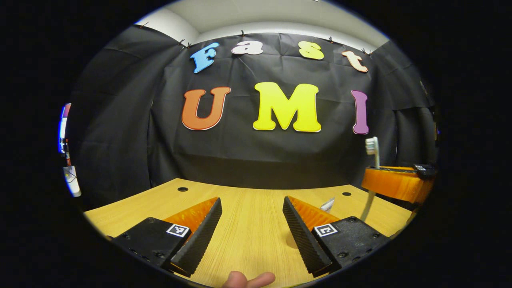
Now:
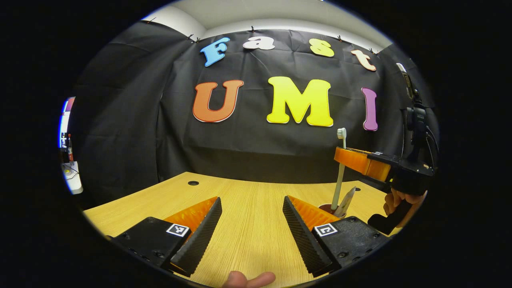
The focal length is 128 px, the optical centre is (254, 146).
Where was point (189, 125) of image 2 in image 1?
[178, 133]
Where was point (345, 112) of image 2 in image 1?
[333, 116]
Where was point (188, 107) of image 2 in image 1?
[177, 114]
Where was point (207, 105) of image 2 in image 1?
[196, 112]
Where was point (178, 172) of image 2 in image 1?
[169, 178]
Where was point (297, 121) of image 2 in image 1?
[284, 127]
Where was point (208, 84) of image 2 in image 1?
[196, 91]
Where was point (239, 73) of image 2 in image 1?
[227, 79]
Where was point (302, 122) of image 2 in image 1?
[289, 128]
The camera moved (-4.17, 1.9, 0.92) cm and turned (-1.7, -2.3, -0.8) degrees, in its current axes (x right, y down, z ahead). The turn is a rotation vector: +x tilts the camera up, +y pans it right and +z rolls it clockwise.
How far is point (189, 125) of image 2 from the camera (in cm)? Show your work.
In image 1: (178, 133)
Lens distortion: too large to triangulate
Estimated depth ≈ 63.0 cm
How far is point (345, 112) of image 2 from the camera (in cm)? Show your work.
In image 1: (333, 116)
Lens distortion: too large to triangulate
Estimated depth ≈ 55.6 cm
